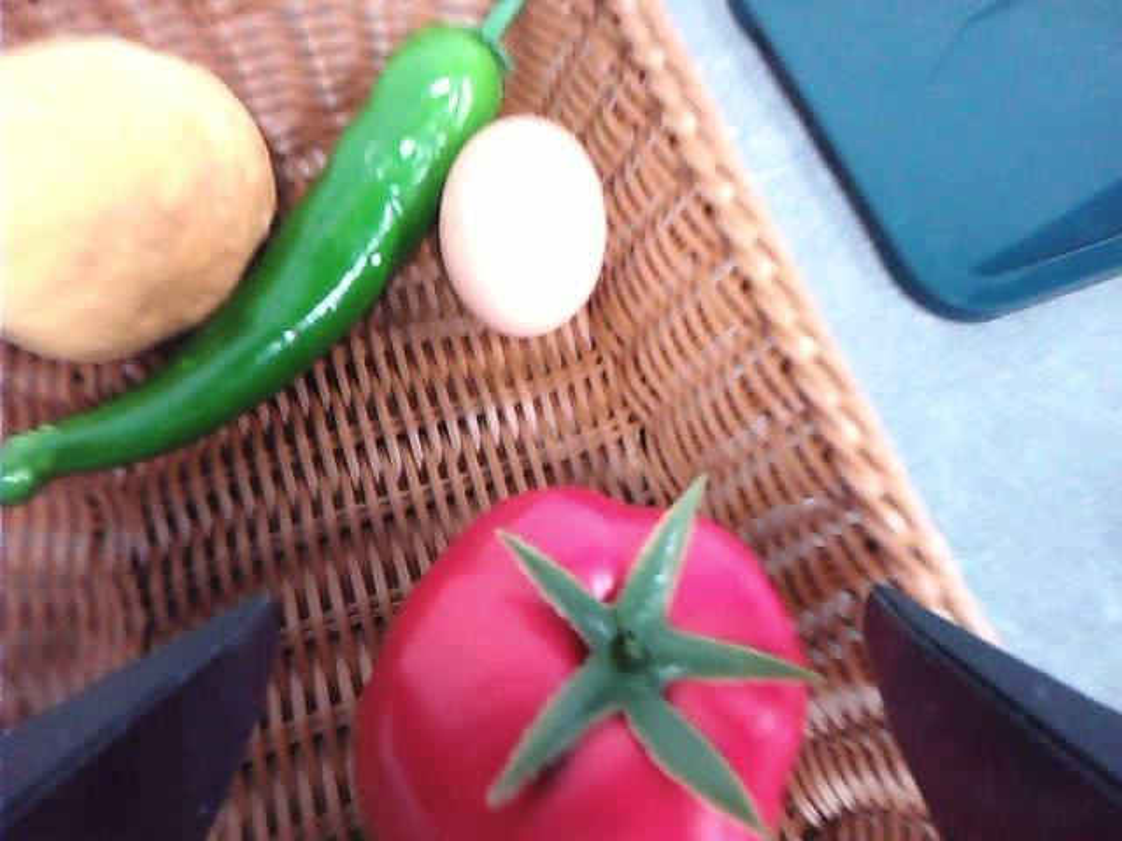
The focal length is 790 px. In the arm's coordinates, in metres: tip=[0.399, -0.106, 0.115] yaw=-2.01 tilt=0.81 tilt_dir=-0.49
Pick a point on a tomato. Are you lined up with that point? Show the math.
Tomato: at (588, 692)
Where the gripper would land if lowered vertically: (578, 622)
Error right in the picture: about 0.001 m
Error up in the picture: about -0.012 m
Picture right, in the arm's axes = (cos(yaw), sin(yaw)) = (cos(-2.01), sin(-2.01)) = (-0.425, -0.905)
Picture up, in the arm's axes = (-sin(yaw), cos(yaw)) = (0.905, -0.425)
Move = error right * picture right + error up * picture up = 0.001 * (-0.425, -0.905) + (-0.012) * (0.905, -0.425) = (-0.011, 0.004) m
Goal = tip + move = (0.399, -0.106) + (-0.011, 0.004) = (0.388, -0.102) m
Length of the move = sqrt((-0.011)^2 + 0.004^2) = 0.012 m
Lined up (within 0.02 m)? 0.012 < 0.02, so yes
